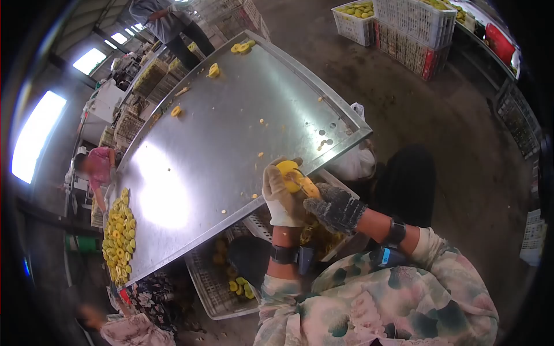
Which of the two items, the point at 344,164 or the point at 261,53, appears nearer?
the point at 344,164

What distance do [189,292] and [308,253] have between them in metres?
1.06

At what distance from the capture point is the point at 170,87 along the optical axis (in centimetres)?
165.4

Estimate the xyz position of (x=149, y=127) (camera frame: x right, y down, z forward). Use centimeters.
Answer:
(-95.9, -37.1, 96.5)

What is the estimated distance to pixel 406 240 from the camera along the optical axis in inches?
9.82

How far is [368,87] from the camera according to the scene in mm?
843

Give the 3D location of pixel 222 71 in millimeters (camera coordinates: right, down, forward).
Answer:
(-328, -586, 795)

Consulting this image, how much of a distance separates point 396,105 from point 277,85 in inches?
26.19

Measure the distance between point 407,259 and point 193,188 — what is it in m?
0.72

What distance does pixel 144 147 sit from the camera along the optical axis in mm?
936

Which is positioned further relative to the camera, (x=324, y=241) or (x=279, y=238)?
(x=324, y=241)

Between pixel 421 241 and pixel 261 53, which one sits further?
pixel 261 53

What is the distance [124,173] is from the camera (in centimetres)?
100.2

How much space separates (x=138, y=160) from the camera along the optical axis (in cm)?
91.9

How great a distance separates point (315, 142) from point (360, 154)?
0.20 metres

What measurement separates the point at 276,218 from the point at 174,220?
0.57m

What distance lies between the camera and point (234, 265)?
47.0 centimetres

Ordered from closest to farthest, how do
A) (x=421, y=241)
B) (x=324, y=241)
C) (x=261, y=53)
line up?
(x=421, y=241) < (x=324, y=241) < (x=261, y=53)

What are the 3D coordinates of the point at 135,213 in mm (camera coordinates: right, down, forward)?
(-899, 216, 790)

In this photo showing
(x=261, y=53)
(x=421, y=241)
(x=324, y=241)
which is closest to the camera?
(x=421, y=241)

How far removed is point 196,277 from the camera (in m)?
0.69

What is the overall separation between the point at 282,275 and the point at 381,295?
20.0 centimetres

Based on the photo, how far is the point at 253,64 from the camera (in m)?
0.70
